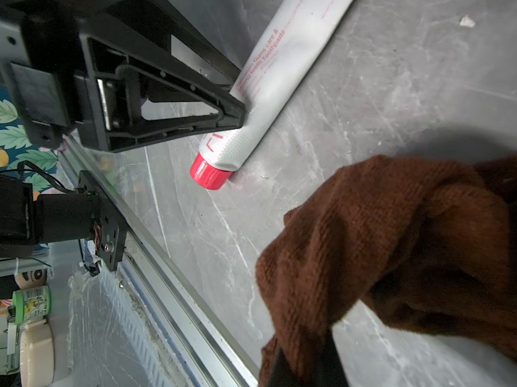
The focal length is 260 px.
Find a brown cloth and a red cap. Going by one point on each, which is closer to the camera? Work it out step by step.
Brown cloth: at (502, 252), depth ≈ 8.2 cm
Red cap: at (209, 177), depth ≈ 18.8 cm
Comparison: 8.2 < 18.8
Closer: brown cloth
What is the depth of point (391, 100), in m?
0.131
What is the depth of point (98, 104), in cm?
12.6
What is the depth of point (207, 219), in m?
0.230
